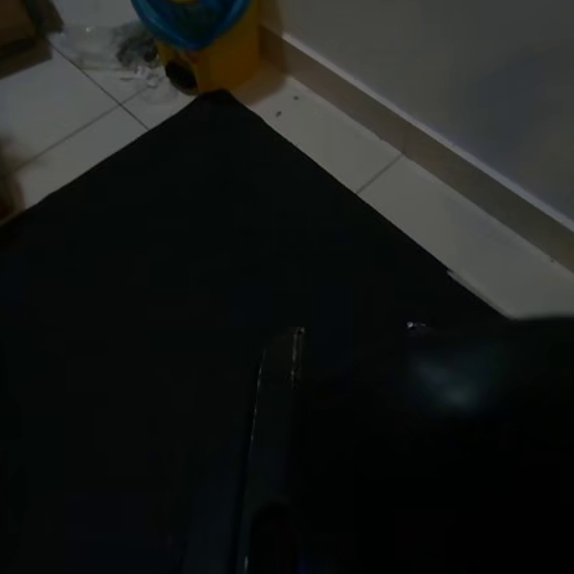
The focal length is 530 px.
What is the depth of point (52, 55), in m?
1.21
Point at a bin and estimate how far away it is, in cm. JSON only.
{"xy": [193, 16], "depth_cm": 95.8}
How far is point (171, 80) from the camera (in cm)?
115.7
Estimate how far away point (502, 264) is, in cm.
94.2
